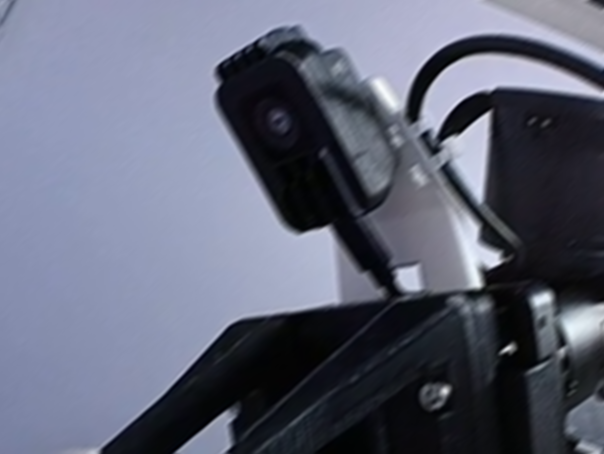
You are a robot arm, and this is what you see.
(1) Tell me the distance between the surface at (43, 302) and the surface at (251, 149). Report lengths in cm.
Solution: 62.5cm.
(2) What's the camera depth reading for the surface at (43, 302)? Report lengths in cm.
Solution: 74.1cm.
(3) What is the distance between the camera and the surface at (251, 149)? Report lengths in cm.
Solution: 19.3cm.
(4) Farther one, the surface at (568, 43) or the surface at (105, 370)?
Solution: The surface at (568, 43).
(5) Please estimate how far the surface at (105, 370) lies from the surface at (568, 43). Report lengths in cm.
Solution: 71.8cm.
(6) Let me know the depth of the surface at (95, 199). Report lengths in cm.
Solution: 77.0cm.
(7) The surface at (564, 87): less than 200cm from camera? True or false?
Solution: True.
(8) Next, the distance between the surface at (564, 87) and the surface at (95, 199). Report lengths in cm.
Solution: 59.7cm.
